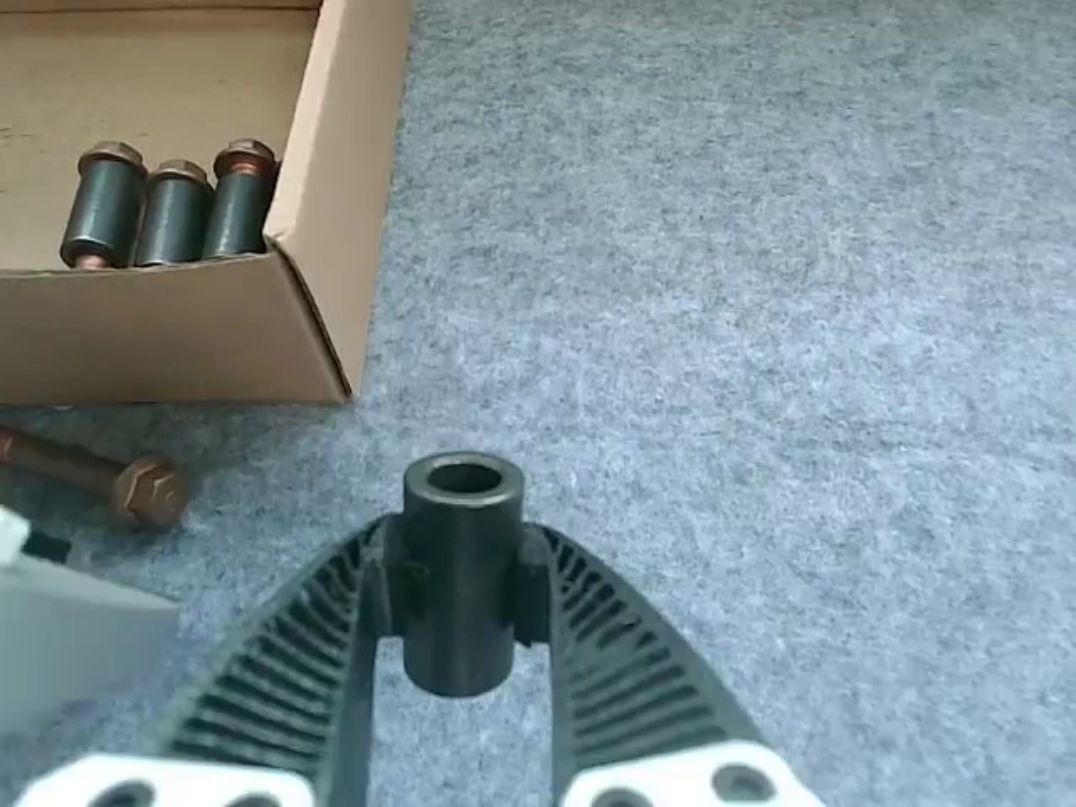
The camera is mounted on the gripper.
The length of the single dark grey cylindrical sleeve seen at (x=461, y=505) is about 4 cm.
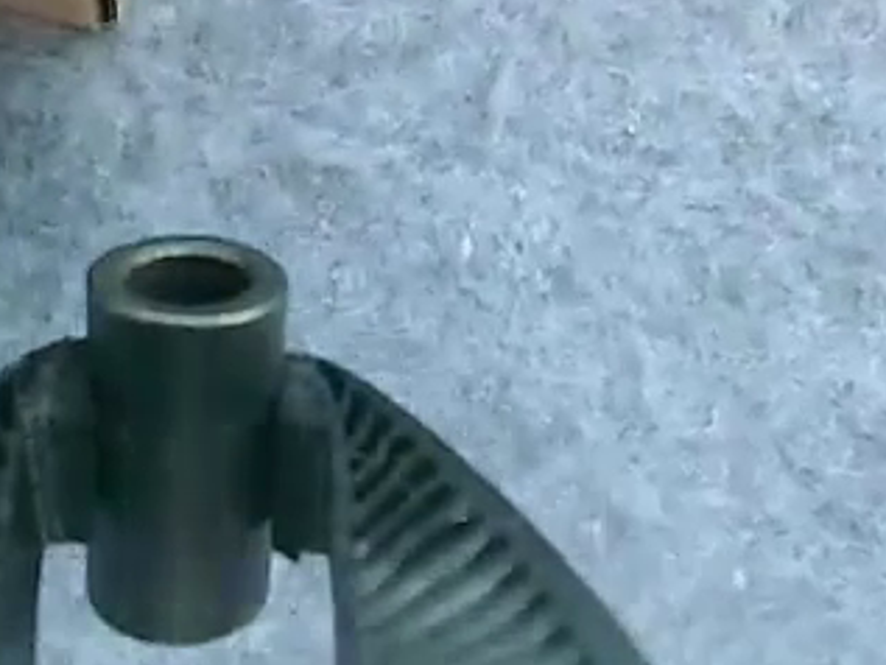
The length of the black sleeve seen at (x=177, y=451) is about 4 cm.
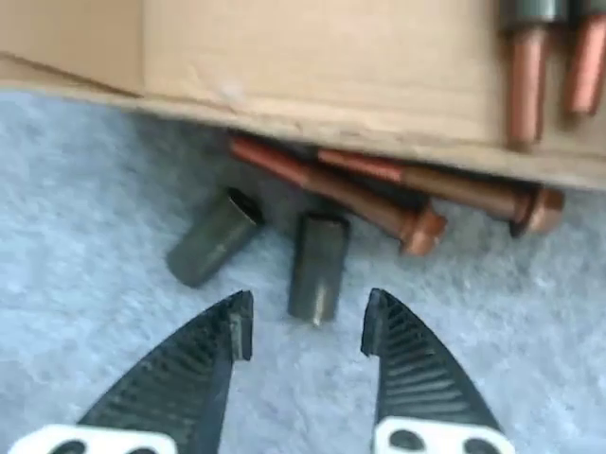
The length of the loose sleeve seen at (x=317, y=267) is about 4 cm.
